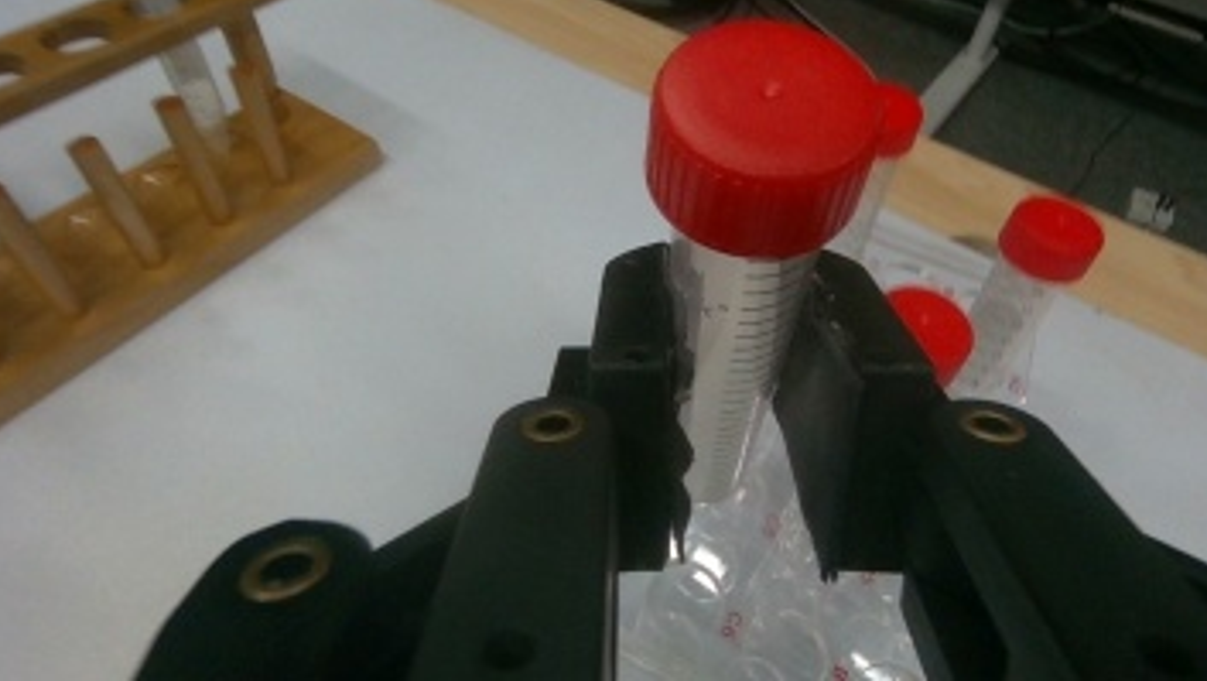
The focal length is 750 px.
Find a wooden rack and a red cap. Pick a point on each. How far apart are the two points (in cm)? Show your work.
Wooden rack: pixel (80, 275), depth ~ 27.7 cm
Red cap: pixel (764, 107), depth ~ 5.4 cm
Offset across the image ~ 22.4 cm
Depth offset = 27.7 - 5.4 = 22.3 cm
Total distance = sqrt(offset across the image**2 + depth offset**2) = sqrt(22.4**2 + 22.3**2) = 31.6 cm
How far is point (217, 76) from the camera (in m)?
0.391
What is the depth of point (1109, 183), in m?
1.387
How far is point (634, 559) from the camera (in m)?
0.082
